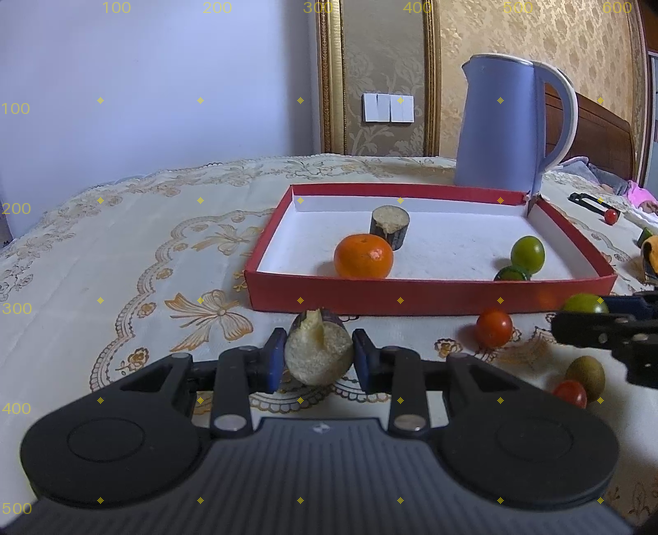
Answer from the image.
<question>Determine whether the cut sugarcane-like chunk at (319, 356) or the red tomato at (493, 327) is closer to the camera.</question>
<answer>The cut sugarcane-like chunk.</answer>
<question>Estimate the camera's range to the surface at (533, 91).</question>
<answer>31.9 centimeters.</answer>
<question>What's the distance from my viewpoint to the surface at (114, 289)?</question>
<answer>23.9 centimeters.</answer>
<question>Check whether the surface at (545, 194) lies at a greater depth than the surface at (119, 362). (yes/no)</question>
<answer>Yes.</answer>
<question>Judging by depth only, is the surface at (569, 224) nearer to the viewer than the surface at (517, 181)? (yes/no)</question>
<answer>Yes.</answer>
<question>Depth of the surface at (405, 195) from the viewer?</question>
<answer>34.9 centimeters.</answer>
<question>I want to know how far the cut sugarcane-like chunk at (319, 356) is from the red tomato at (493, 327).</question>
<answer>11.4 centimeters.</answer>
